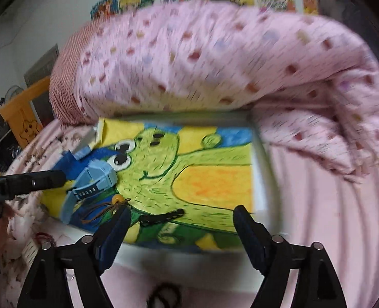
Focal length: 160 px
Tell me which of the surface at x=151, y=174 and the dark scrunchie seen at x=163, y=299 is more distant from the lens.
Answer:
The surface at x=151, y=174, it's more distant.
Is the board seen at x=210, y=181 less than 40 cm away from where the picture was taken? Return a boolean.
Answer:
true
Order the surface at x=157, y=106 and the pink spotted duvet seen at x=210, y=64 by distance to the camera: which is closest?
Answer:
Looks like the pink spotted duvet seen at x=210, y=64.
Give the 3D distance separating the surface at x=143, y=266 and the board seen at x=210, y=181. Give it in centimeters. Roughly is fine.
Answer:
Approximately 14 cm.
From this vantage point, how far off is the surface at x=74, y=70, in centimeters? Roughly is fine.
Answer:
Around 28 cm.
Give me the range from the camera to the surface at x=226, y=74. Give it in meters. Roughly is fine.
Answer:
I'd estimate 0.19 m.
